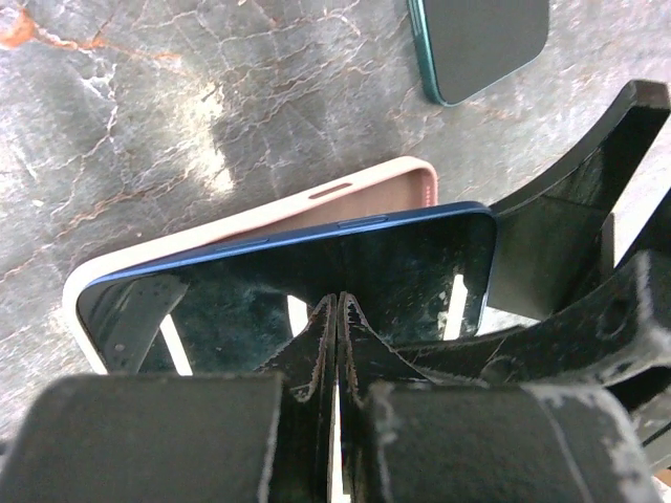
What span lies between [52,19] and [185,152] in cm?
4.7

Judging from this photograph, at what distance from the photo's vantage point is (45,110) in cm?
11.3

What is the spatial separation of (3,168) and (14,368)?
6.7cm

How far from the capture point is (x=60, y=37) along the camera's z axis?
109mm

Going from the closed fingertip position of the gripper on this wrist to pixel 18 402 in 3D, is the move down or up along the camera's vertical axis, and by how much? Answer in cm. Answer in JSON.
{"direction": "down", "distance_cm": 3.3}

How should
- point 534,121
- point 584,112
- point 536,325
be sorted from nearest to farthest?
1. point 536,325
2. point 534,121
3. point 584,112

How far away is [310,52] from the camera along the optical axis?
0.478 ft

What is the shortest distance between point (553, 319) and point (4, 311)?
15.7cm

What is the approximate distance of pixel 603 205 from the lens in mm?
136

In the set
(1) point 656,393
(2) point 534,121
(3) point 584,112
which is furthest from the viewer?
(3) point 584,112

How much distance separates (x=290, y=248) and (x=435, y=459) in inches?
4.33

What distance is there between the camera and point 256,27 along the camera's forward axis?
13.3cm

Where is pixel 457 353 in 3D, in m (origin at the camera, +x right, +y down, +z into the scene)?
(0.033, 0.028, 0.115)

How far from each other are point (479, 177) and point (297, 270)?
12.6cm

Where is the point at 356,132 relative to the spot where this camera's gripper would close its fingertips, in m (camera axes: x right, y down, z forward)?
(0.008, -0.068, 0.019)

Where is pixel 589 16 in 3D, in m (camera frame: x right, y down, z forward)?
(0.130, -0.125, 0.214)

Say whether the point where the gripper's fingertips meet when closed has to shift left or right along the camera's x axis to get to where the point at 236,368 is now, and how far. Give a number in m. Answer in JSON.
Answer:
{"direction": "left", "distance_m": 0.038}

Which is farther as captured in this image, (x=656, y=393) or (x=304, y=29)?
(x=304, y=29)

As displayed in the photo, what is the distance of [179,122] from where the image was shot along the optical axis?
0.13 metres

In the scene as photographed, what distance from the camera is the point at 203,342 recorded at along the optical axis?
0.15 metres

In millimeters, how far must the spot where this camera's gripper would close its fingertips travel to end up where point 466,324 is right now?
62

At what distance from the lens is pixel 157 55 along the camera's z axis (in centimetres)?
12.2

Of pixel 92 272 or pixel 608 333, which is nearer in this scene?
pixel 608 333

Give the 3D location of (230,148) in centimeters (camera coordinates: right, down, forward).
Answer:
(-3.9, -3.7, 14.4)

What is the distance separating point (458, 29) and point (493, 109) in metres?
0.05

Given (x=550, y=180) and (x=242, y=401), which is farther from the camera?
(x=550, y=180)

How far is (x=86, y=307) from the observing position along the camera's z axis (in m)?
0.13
